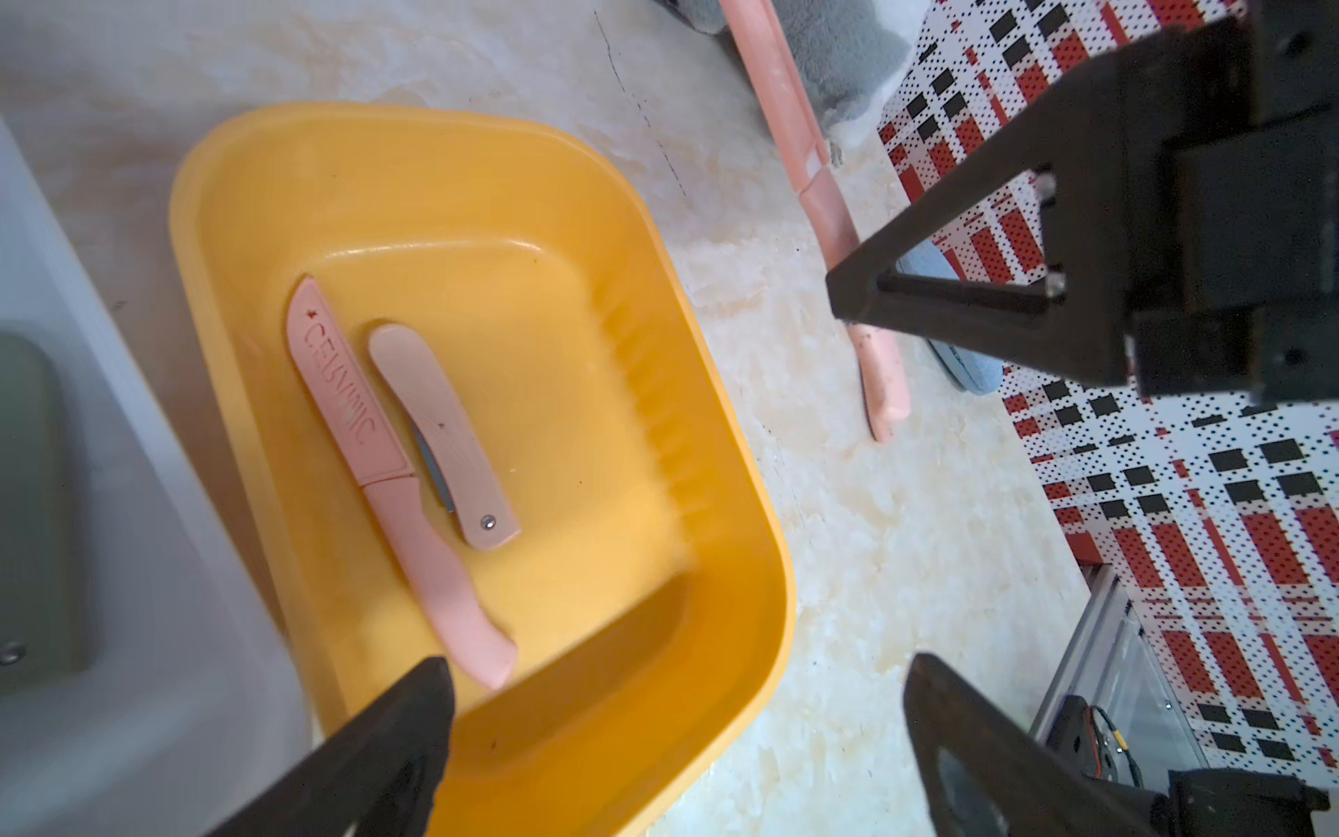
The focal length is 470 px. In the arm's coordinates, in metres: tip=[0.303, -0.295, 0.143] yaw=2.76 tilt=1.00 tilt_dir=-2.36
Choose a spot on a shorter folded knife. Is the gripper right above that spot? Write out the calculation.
Shorter folded knife: at (441, 427)
Where the gripper would land: (514, 656)
Gap right in the image ≈ -0.043 m
Gap up in the image ≈ 0.084 m
Image right, in the arm's axes = (cos(yaw), sin(yaw)) = (cos(2.76), sin(2.76)) = (-0.928, 0.372)
Image up, in the arm's axes = (-sin(yaw), cos(yaw)) = (-0.372, -0.928)
Move = gap right × image right + gap up × image up = -0.043 × (-0.928, 0.372) + 0.084 × (-0.372, -0.928) = (0.009, -0.094) m
New position = tip + move = (0.303, -0.295) + (0.009, -0.094) = (0.312, -0.389) m
Length of the move = √(0.009² + (-0.094)²) = 0.094 m
Lined up (within 0.02 m)? 0.094 ≥ 0.02, so no
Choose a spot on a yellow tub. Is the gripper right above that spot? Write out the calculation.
Yellow tub: at (653, 448)
Where the gripper would land: (514, 656)
Gap right in the image ≈ 0.060 m
Gap up in the image ≈ 0.093 m
Image right, in the arm's axes = (cos(yaw), sin(yaw)) = (cos(2.76), sin(2.76)) = (-0.928, 0.372)
Image up, in the arm's axes = (-sin(yaw), cos(yaw)) = (-0.372, -0.928)
Move = gap right × image right + gap up × image up = 0.060 × (-0.928, 0.372) + 0.093 × (-0.372, -0.928) = (-0.090, -0.064) m
New position = tip + move = (0.303, -0.295) + (-0.090, -0.064) = (0.213, -0.359) m
Length of the move = √((-0.090)² + (-0.064)²) = 0.110 m
Lined up (within 0.02 m)? 0.110 ≥ 0.02, so no
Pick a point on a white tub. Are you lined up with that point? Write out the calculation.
White tub: at (131, 579)
Where the gripper would land: (514, 656)
Gap right in the image ≈ -0.120 m
Gap up in the image ≈ 0.022 m
Image right, in the arm's axes = (cos(yaw), sin(yaw)) = (cos(2.76), sin(2.76)) = (-0.928, 0.372)
Image up, in the arm's axes = (-sin(yaw), cos(yaw)) = (-0.372, -0.928)
Move = gap right × image right + gap up × image up = -0.120 × (-0.928, 0.372) + 0.022 × (-0.372, -0.928) = (0.103, -0.065) m
New position = tip + move = (0.303, -0.295) + (0.103, -0.065) = (0.406, -0.360) m
Length of the move = √(0.103² + (-0.065)²) = 0.122 m
Lined up (within 0.02 m)? 0.122 ≥ 0.02, so no
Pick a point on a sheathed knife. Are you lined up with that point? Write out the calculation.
Sheathed knife: at (347, 405)
Where the gripper would land: (514, 656)
Gap right in the image ≈ -0.078 m
Gap up in the image ≈ 0.086 m
Image right, in the arm's axes = (cos(yaw), sin(yaw)) = (cos(2.76), sin(2.76)) = (-0.928, 0.372)
Image up, in the arm's axes = (-sin(yaw), cos(yaw)) = (-0.372, -0.928)
Move = gap right × image right + gap up × image up = -0.078 × (-0.928, 0.372) + 0.086 × (-0.372, -0.928) = (0.040, -0.109) m
New position = tip + move = (0.303, -0.295) + (0.040, -0.109) = (0.343, -0.404) m
Length of the move = √(0.040² + (-0.109)²) = 0.116 m
Lined up (within 0.02 m)? 0.116 ≥ 0.02, so no
